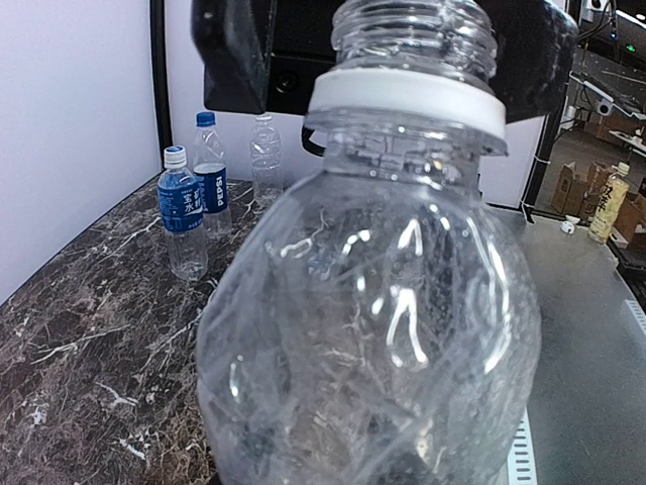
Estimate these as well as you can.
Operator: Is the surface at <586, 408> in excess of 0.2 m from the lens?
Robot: Yes.
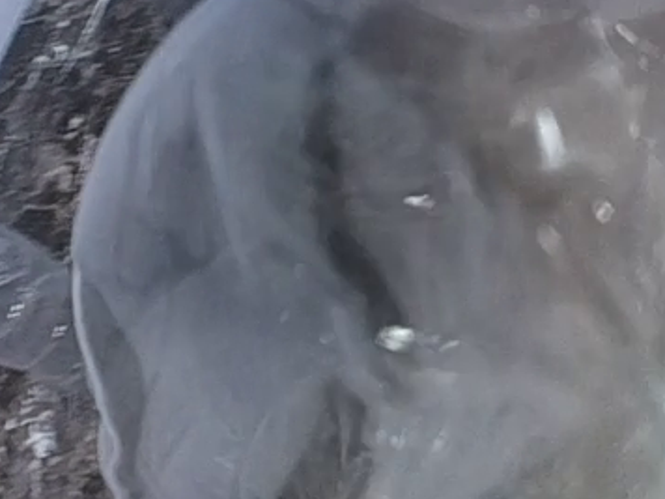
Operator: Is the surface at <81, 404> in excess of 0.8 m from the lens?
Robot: No.
